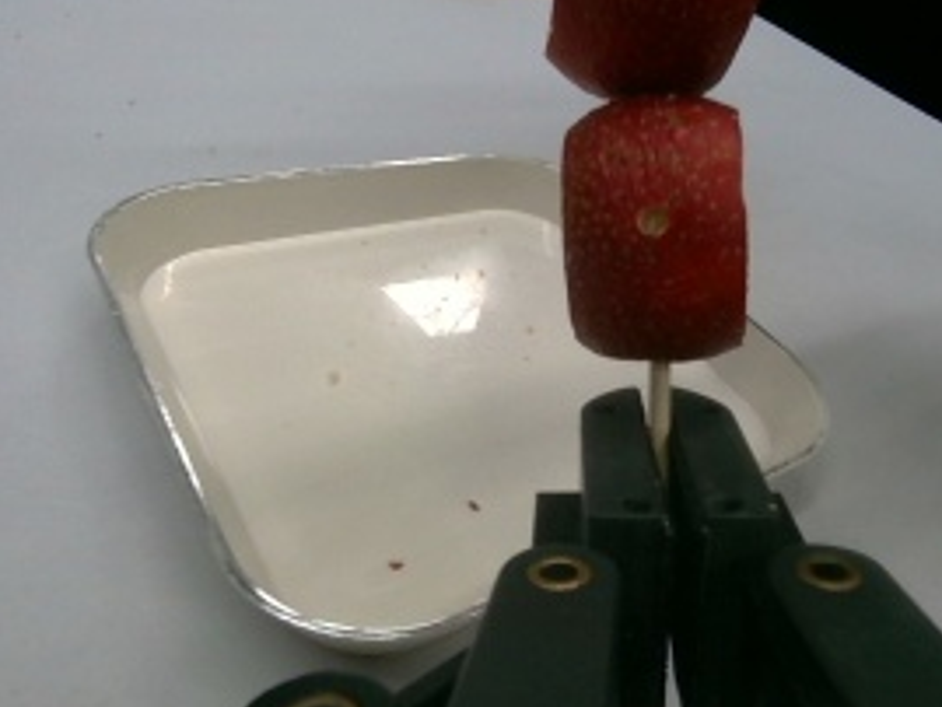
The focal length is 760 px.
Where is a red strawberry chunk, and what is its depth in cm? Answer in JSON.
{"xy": [649, 155], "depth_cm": 7.7}
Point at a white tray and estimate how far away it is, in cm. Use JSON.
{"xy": [372, 376], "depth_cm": 19.0}
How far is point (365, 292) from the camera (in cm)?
21.4
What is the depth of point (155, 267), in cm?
20.0
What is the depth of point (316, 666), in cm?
13.6
